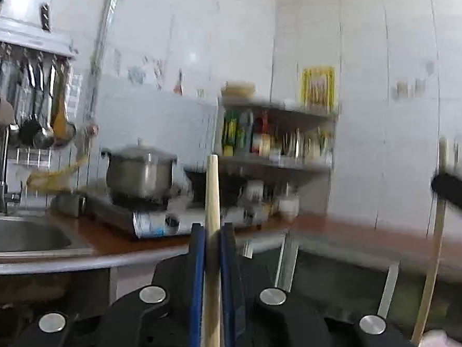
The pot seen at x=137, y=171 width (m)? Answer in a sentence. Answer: The pot seen at x=137, y=171 is roughly 0.229 m across.
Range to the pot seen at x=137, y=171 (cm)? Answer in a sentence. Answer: The z-distance from the camera to the pot seen at x=137, y=171 is 108.4 cm.
